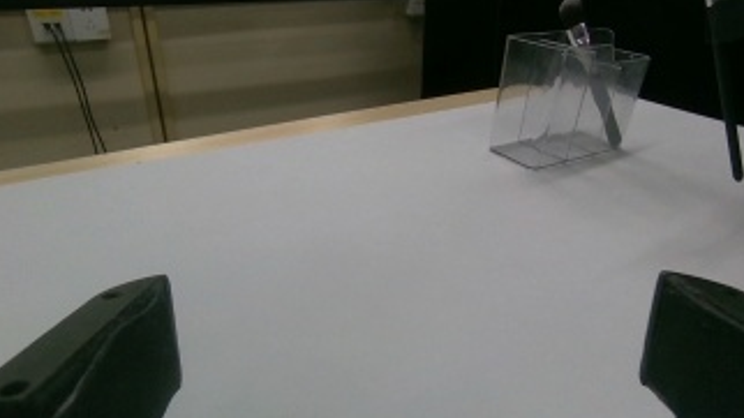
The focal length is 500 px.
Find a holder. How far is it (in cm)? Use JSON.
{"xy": [546, 112], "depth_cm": 40.6}
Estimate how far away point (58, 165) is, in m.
0.461
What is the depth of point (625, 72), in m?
0.424
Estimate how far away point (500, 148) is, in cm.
45.4
